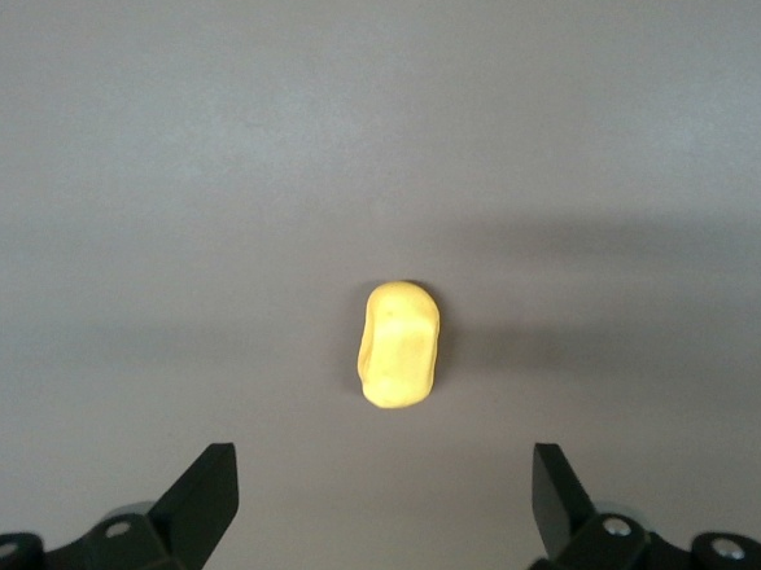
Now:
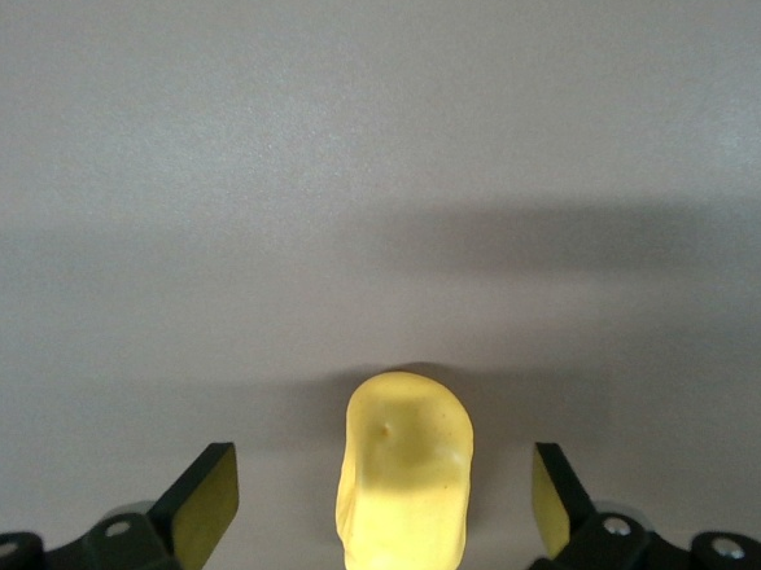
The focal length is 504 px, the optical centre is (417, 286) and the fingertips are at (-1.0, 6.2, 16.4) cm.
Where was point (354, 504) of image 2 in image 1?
[371, 352]
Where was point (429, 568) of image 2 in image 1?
[412, 388]
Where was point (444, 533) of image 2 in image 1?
[421, 366]
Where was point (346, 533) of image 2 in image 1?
[367, 372]
